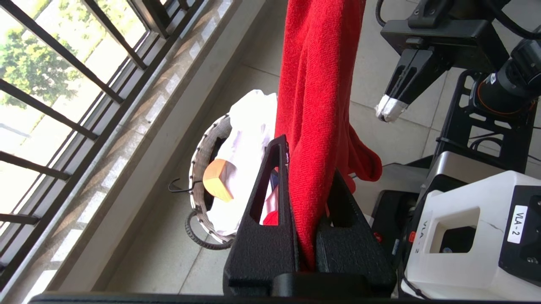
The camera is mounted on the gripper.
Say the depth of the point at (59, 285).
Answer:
81.2 cm
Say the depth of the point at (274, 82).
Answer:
124.5 cm
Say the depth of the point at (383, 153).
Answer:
108.6 cm
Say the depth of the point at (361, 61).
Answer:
121.8 cm
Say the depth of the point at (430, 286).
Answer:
42.4 cm
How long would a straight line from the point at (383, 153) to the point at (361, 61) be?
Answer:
43.1 cm
